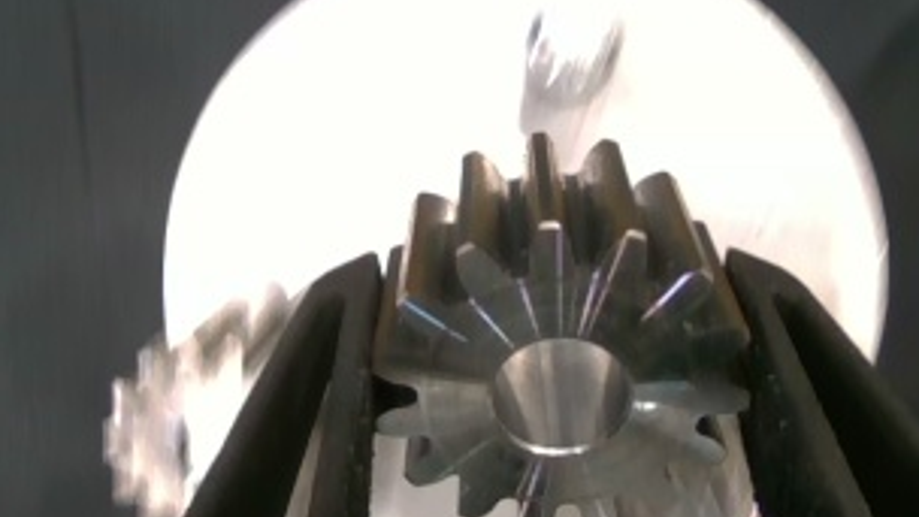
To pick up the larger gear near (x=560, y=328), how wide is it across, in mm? 39 millimetres
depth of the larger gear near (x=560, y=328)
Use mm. 105 millimetres
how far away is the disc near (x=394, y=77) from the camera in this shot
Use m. 0.179 metres
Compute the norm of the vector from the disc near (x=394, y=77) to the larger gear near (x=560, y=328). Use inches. 3.6 inches
